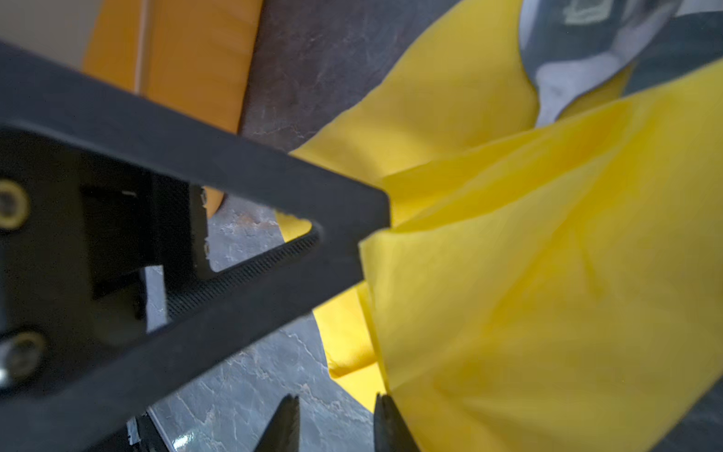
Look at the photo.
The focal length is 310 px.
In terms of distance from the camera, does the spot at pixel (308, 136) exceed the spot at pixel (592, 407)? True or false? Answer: true
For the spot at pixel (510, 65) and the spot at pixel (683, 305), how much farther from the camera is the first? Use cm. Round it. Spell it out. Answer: two centimetres
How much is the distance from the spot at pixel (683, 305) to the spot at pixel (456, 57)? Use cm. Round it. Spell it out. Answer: ten centimetres
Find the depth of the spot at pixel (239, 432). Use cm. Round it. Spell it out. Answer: twenty-two centimetres
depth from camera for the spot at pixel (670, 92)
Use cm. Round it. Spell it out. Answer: eight centimetres
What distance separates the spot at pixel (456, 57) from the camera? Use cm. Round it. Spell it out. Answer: twelve centimetres
